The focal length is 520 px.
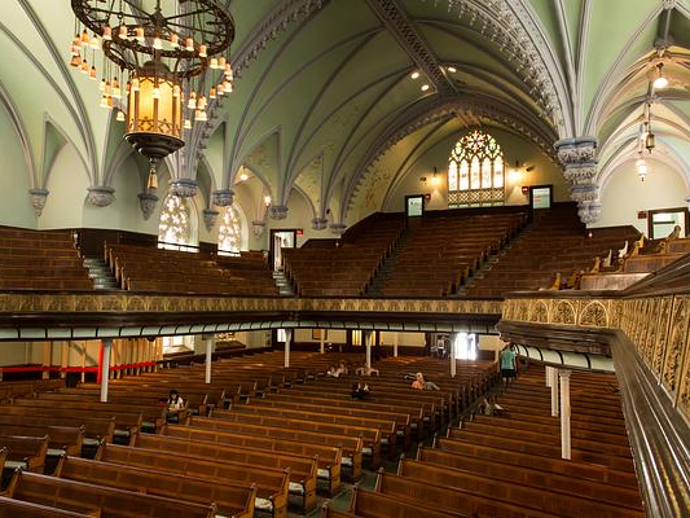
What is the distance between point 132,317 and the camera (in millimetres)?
13792

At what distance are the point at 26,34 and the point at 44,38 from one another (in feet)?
2.41

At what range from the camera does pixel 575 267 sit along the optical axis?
714 inches

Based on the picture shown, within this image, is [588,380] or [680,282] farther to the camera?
[588,380]

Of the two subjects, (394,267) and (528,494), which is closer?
(528,494)

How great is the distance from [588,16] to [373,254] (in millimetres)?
13955

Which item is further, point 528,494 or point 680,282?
point 528,494

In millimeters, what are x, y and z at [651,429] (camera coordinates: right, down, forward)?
(1221, 677, 2034)

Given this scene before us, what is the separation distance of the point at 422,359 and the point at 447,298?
553cm

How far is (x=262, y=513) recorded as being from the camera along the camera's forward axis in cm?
837

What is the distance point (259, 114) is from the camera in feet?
67.8

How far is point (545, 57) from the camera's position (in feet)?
42.2

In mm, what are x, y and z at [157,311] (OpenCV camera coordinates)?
(-5139, 1438, 14405)

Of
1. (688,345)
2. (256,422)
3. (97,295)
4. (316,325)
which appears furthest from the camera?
(316,325)

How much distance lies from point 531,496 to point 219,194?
674 inches

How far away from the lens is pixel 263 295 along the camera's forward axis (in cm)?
1924

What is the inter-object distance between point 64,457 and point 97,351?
12051mm

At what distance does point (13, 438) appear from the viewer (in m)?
8.92

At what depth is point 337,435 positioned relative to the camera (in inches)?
396

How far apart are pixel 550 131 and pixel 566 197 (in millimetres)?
5064

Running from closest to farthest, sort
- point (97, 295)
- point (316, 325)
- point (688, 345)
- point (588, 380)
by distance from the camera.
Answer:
point (688, 345), point (97, 295), point (588, 380), point (316, 325)

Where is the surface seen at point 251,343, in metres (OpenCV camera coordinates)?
(-5.11, 4.66, 28.74)

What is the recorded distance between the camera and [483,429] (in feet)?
31.4
